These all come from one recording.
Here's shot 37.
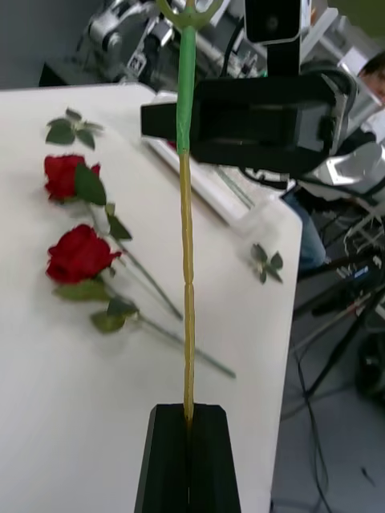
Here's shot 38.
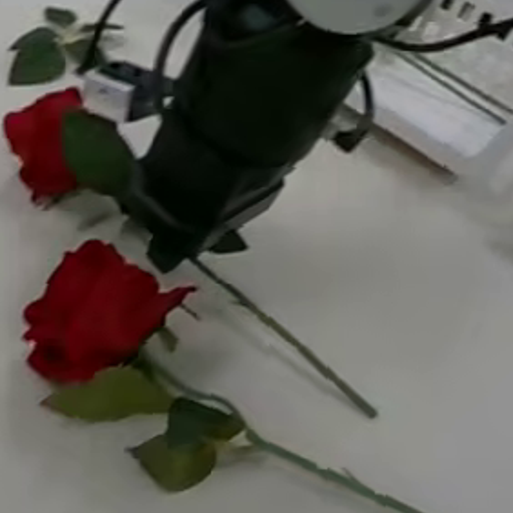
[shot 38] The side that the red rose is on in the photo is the left.
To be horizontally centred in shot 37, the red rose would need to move right.
